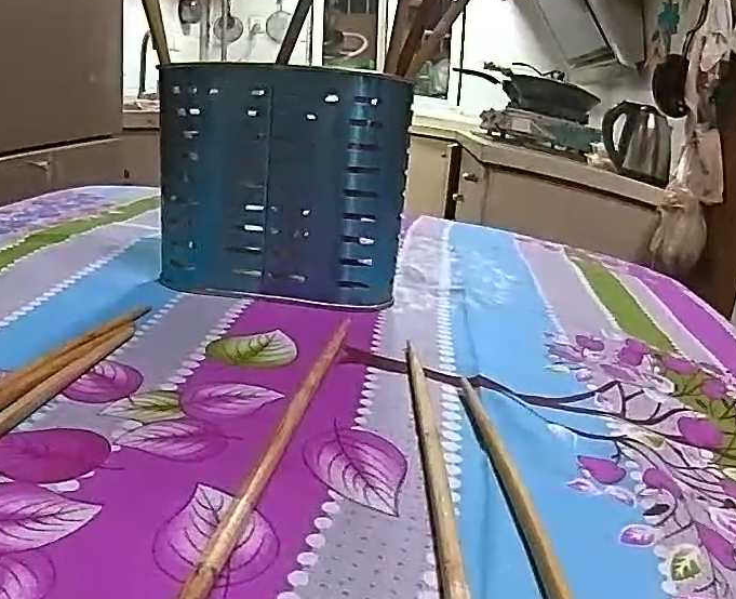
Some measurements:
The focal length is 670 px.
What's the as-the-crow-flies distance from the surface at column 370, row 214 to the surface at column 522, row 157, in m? approximately 1.313m
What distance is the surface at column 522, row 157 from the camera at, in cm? approximately 160.7cm
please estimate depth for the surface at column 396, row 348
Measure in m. approximately 0.346m
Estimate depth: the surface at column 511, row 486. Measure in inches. approximately 8.8in
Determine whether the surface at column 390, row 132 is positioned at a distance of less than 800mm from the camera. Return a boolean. true
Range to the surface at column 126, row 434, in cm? approximately 22.6cm
